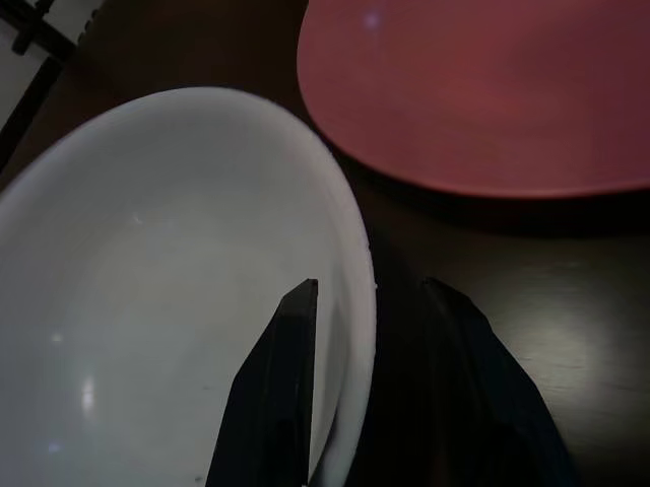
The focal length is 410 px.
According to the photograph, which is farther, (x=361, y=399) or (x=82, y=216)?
(x=82, y=216)

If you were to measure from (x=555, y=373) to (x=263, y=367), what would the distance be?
0.077 meters

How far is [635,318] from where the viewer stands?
0.103 metres

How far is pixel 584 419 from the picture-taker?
99 millimetres

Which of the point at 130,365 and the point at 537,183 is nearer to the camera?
the point at 537,183

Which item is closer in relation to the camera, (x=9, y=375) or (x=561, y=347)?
(x=561, y=347)

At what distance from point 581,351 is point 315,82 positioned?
128mm

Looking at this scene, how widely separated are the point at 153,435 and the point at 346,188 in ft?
0.354

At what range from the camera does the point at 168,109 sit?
0.133 meters

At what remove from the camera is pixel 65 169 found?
147 millimetres

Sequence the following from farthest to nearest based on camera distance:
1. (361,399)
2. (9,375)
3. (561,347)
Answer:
(9,375) → (561,347) → (361,399)

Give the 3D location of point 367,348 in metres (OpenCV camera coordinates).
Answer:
(0.008, 0.022, 0.081)

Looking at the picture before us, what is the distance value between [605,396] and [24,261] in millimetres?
188

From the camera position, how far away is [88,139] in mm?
143

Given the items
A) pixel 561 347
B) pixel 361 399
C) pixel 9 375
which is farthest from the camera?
pixel 9 375

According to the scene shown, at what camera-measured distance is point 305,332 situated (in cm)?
8.2

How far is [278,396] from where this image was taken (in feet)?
0.225

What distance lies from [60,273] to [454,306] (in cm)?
14.7

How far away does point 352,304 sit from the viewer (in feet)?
0.282

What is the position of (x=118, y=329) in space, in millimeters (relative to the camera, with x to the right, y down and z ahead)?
(-79, 36, 157)

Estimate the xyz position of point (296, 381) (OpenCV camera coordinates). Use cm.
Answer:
(-0.5, 2.5, 7.1)

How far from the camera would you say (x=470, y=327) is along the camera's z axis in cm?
8.1

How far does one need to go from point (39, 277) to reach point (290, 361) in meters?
0.129
